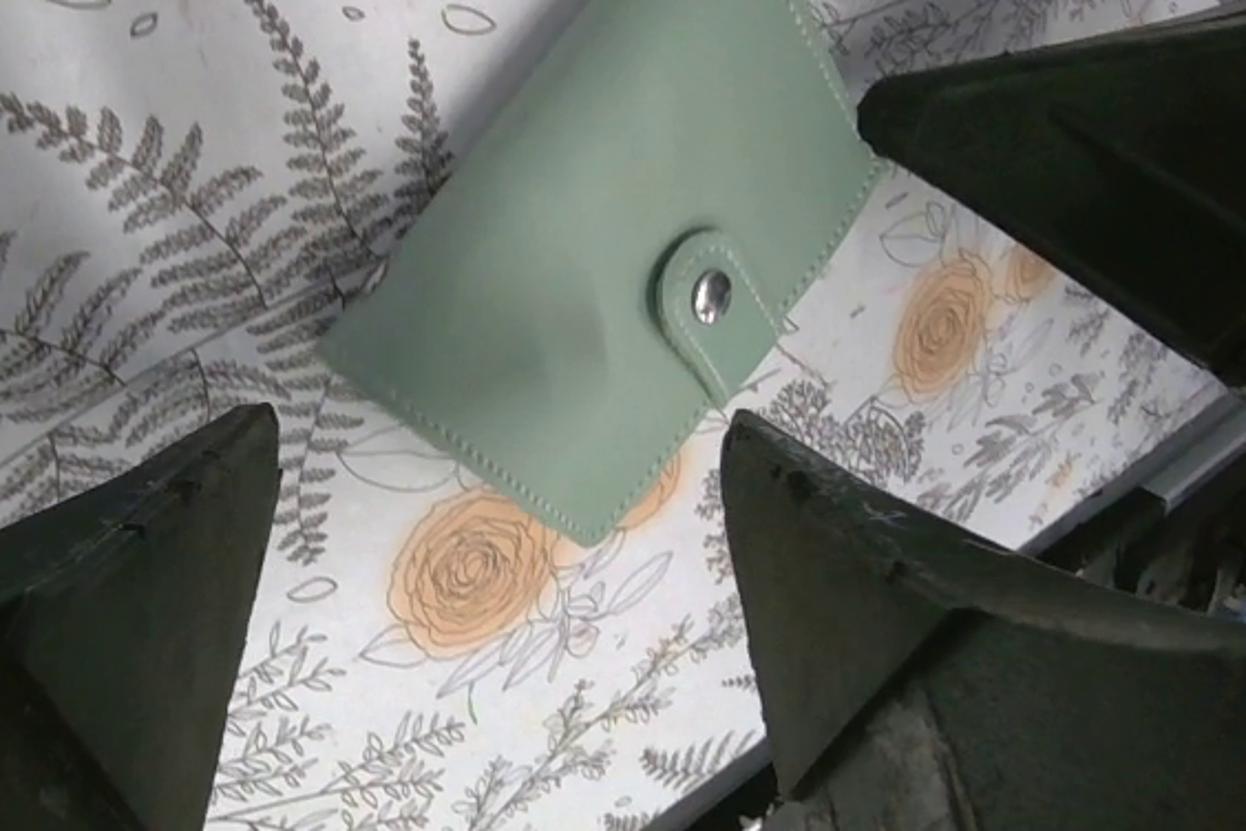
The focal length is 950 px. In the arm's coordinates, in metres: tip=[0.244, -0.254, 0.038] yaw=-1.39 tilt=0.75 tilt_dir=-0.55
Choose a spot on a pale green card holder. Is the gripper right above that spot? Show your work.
Pale green card holder: pixel (668, 173)
Where the gripper would land: (458, 405)
Error right in the picture ≈ 0.041 m
Error up in the picture ≈ 0.035 m
Picture right, in the arm's axes = (cos(yaw), sin(yaw)) = (cos(-1.39), sin(-1.39)) = (0.180, -0.984)
Picture up, in the arm's axes = (-sin(yaw), cos(yaw)) = (0.984, 0.180)
Move = error right × picture right + error up × picture up = 0.041 × (0.180, -0.984) + 0.035 × (0.984, 0.180) = (0.042, -0.034) m
Goal = tip + move = (0.244, -0.254) + (0.042, -0.034) = (0.286, -0.288) m
Distance to move = √(0.042² + (-0.034)²) = 0.054 m
Lined up (within 0.02 m)? 0.054 ≥ 0.02, so no
